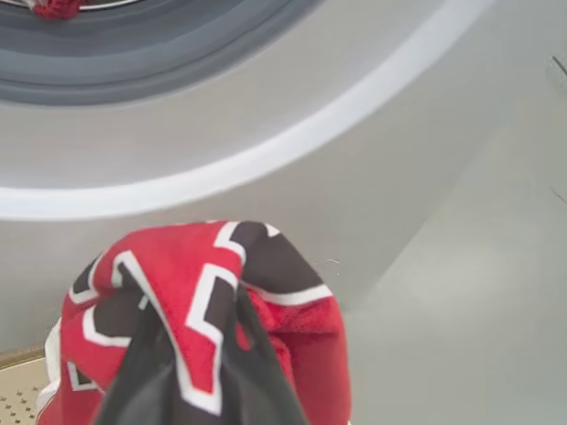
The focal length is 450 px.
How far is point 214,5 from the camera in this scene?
205 millimetres

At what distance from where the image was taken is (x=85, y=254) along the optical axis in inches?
11.19

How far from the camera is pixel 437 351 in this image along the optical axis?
0.536m

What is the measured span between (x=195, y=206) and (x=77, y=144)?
0.281 ft

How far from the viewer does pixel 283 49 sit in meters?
0.239

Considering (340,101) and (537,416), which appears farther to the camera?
(537,416)

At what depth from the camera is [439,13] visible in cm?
24.6

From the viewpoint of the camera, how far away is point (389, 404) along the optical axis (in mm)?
473

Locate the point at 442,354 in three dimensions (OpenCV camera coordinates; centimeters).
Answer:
(17.1, 15.9, 53.5)

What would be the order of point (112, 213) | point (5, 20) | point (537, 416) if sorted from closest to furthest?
point (5, 20) < point (112, 213) < point (537, 416)

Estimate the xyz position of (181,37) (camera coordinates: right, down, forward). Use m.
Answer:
(-0.048, -0.083, 0.209)

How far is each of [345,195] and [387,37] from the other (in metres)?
0.129

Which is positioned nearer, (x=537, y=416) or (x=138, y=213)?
(x=138, y=213)

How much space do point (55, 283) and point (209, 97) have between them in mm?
178

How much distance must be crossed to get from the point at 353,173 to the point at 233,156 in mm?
95

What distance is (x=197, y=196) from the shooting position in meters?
0.279

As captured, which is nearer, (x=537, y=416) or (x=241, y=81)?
(x=241, y=81)

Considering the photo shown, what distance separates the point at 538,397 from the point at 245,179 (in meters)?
0.447

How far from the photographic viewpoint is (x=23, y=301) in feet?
0.987

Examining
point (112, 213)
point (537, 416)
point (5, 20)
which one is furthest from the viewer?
point (537, 416)

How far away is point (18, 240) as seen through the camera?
0.249 metres

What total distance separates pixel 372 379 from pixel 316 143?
298mm

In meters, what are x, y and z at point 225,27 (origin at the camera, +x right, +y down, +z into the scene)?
(-0.028, -0.089, 0.215)
